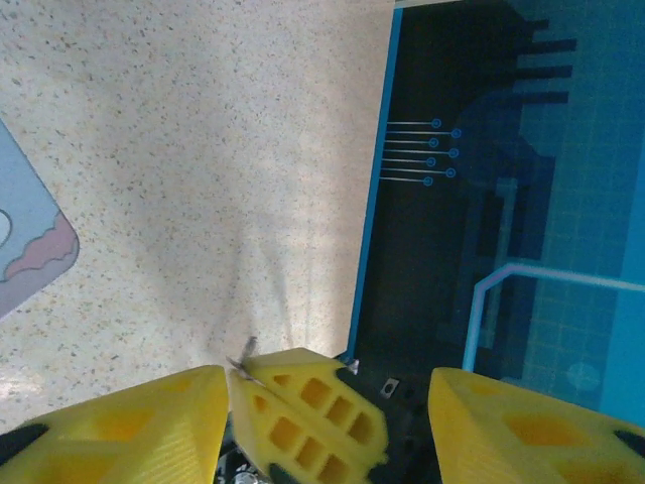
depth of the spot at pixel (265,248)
46 cm.
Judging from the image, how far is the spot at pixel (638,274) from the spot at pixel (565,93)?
roughly 31 cm
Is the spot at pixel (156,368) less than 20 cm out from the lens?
nope
